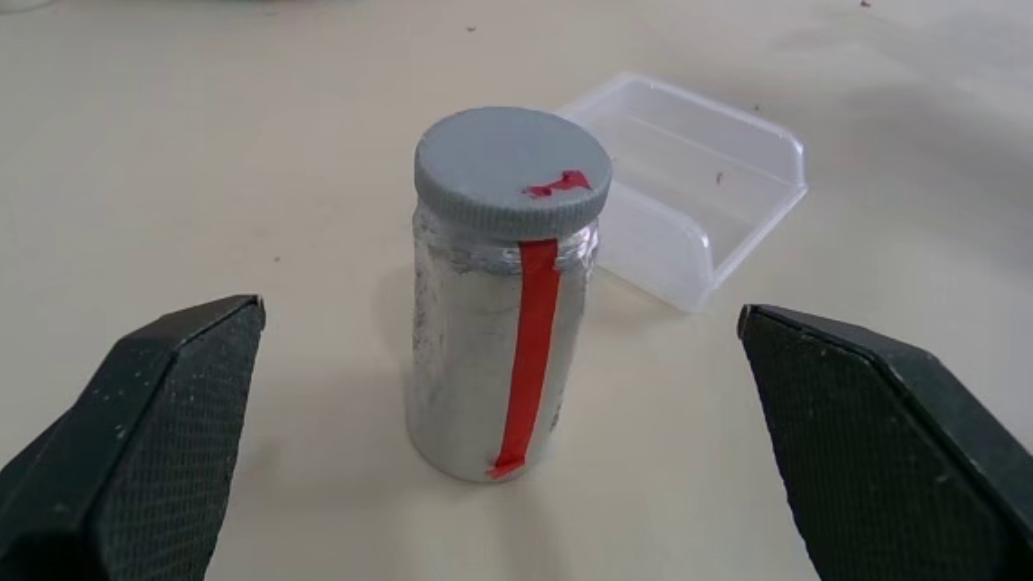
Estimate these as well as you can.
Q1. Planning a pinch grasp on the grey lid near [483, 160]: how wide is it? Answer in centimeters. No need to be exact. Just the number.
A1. 5

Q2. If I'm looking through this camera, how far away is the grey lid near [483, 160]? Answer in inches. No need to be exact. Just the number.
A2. 7

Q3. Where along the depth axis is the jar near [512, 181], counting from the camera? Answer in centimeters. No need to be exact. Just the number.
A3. 17

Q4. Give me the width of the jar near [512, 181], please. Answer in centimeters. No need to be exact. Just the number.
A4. 4

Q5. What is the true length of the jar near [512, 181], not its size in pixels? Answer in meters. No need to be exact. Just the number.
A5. 0.11

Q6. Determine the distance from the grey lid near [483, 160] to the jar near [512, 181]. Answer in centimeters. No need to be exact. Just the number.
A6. 1

